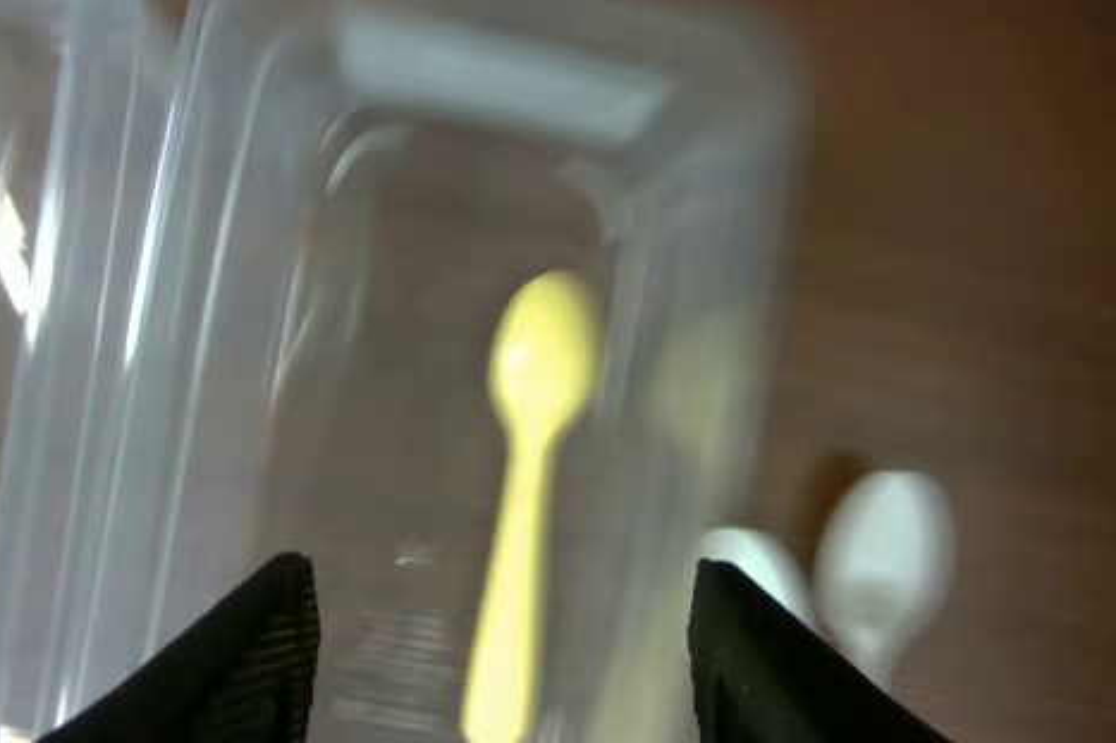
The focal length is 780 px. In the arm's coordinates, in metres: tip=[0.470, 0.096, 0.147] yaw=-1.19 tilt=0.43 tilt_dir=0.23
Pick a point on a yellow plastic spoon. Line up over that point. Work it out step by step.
Yellow plastic spoon: at (543, 364)
Spot straight below the gripper: (471, 409)
Offset right in the image ~ 0.022 m
Offset up in the image ~ 0.016 m
Image right, in the arm's axes = (cos(yaw), sin(yaw)) = (cos(-1.19), sin(-1.19)) = (0.372, -0.928)
Image up, in the arm's axes = (-sin(yaw), cos(yaw)) = (0.928, 0.372)
Move = offset right * image right + offset up * image up = 0.022 * (0.372, -0.928) + 0.016 * (0.928, 0.372) = (0.023, -0.014) m
New position = tip + move = (0.470, 0.096) + (0.023, -0.014) = (0.493, 0.082) m
Distance to move = sqrt(0.023**2 + (-0.014)**2) = 0.027 m
Lined up already (within 0.02 m)? 0.027 >= 0.02, so no
